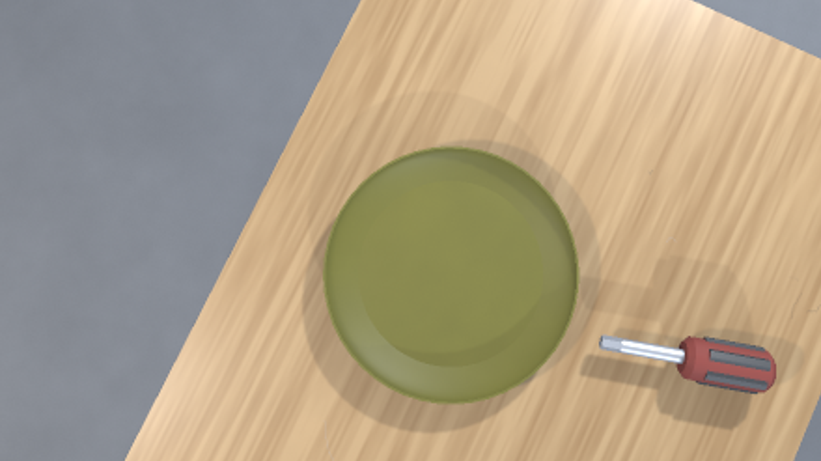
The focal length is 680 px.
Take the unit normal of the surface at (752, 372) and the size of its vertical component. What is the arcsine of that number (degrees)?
84°
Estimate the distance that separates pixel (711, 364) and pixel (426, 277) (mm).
152 mm
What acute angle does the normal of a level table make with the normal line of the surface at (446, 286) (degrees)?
0°
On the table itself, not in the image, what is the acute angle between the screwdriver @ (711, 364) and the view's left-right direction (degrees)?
10°
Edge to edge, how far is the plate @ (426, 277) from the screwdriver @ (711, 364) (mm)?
18 mm
